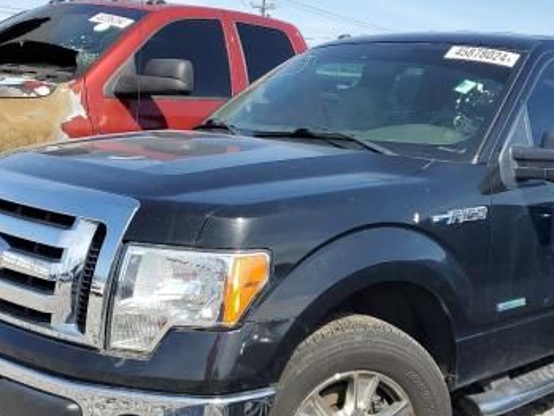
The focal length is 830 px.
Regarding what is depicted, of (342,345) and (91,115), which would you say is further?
(91,115)

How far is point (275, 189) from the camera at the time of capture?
8.97 ft

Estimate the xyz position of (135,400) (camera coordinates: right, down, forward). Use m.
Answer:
(-0.42, 0.57, 2.45)

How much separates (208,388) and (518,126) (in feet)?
5.81

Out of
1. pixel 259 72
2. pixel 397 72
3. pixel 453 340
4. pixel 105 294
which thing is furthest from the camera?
pixel 259 72

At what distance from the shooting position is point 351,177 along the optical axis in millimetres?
2962

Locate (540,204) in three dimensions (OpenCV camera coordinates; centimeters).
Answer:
(109, -2, 339)

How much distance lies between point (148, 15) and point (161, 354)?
376 centimetres

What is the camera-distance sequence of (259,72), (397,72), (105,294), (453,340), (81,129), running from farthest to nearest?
(259,72), (81,129), (397,72), (453,340), (105,294)

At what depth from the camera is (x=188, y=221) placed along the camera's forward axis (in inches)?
98.5

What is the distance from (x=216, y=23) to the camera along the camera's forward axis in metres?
6.25

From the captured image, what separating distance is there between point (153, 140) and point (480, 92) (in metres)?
1.39

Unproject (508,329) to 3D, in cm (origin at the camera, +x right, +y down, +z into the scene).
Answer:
(95, 50, 333)

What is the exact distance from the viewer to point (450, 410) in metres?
3.01

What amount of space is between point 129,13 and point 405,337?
3692mm

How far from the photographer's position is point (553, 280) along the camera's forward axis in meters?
3.50

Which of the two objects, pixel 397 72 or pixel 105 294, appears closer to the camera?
pixel 105 294

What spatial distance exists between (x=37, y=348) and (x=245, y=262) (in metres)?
0.73

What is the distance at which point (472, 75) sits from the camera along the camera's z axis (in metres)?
3.61

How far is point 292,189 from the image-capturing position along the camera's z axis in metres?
2.75

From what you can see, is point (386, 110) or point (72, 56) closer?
point (386, 110)

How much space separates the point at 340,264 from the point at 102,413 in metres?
0.87

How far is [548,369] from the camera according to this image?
366cm
